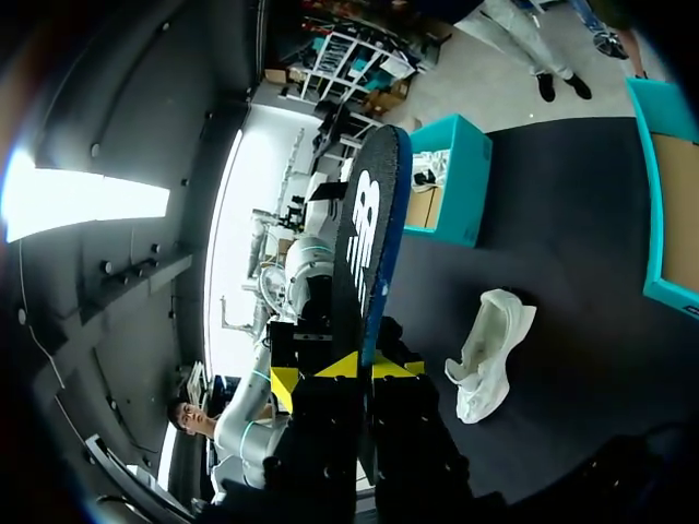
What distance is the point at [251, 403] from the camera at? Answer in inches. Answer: I'd estimate 18.6 inches.
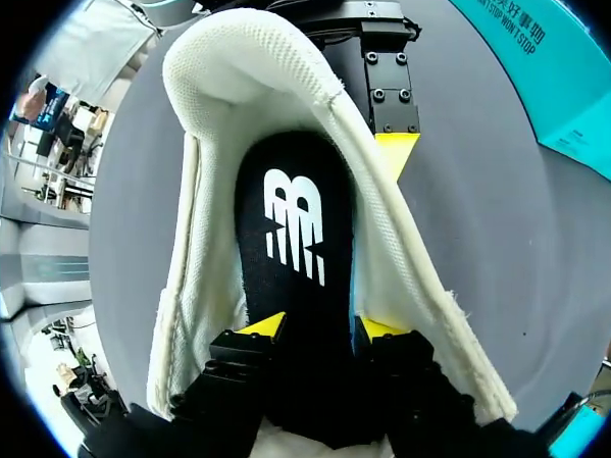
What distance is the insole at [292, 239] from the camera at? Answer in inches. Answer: I'd estimate 4.2 inches.
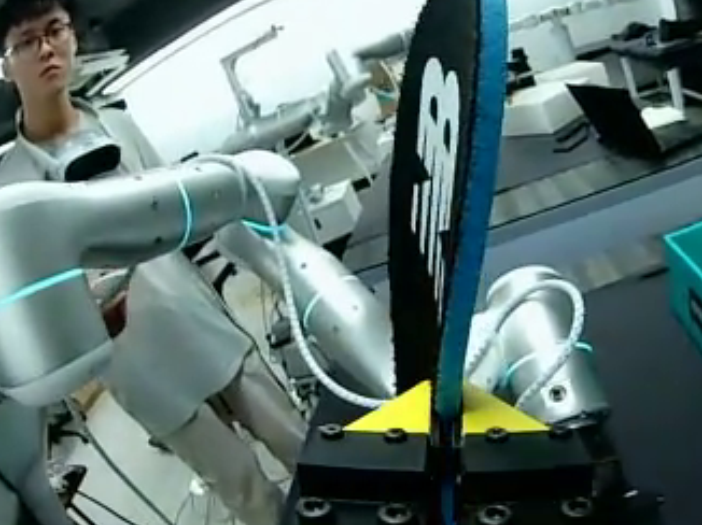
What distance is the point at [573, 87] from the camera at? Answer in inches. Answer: I'd estimate 48.9 inches.
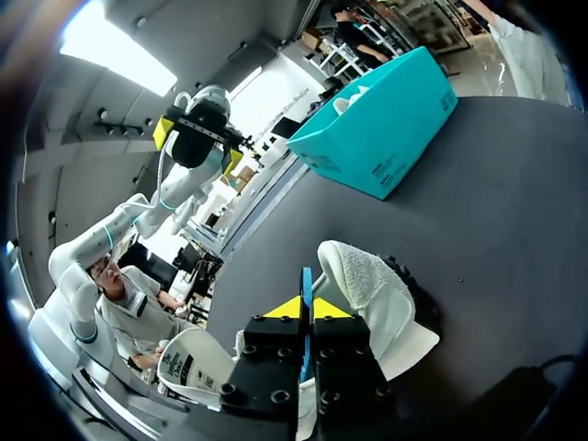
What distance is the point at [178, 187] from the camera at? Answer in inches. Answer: I'd estimate 17.8 inches.
